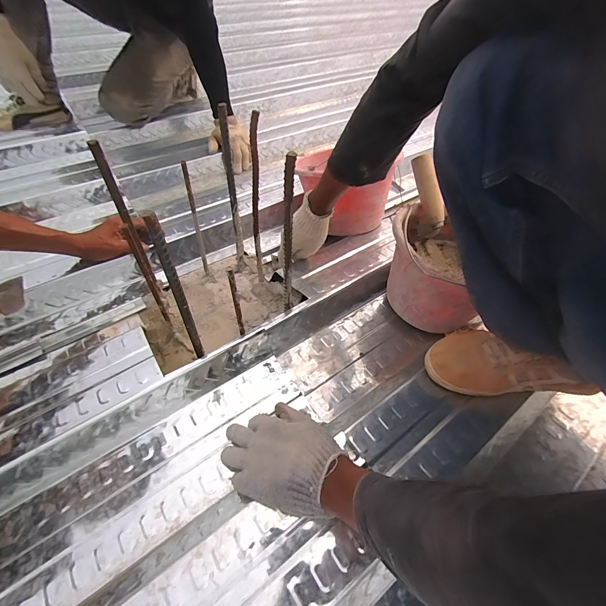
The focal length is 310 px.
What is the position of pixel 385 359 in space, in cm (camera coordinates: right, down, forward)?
(14.7, 10.0, 55.7)

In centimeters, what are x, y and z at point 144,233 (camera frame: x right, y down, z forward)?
(-33.4, -14.7, 66.0)

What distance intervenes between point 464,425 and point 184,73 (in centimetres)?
133.1

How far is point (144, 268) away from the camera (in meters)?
0.443

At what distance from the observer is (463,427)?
44.2 centimetres

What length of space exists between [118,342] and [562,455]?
701 mm

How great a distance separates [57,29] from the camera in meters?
1.644

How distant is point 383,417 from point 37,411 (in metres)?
0.478

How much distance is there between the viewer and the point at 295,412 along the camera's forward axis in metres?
0.446

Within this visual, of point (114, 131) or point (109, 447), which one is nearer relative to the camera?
point (109, 447)

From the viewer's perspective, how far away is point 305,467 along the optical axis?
0.354 m

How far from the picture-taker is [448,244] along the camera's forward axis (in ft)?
2.083

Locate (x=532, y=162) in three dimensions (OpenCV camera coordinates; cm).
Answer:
(19.1, -11.7, 26.0)

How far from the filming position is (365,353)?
1.851 feet

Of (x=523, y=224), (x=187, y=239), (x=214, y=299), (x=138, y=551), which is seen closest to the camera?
(x=523, y=224)

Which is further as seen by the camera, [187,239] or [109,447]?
[187,239]

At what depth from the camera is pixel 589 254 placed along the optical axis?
278mm

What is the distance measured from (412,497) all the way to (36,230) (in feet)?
2.166

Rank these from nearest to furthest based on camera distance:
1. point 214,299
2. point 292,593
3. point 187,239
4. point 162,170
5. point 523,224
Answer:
point 523,224
point 292,593
point 214,299
point 187,239
point 162,170

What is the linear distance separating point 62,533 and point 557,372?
0.667m

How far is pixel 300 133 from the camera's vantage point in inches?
41.36

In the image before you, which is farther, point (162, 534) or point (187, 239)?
point (187, 239)

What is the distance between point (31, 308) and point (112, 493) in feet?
1.270
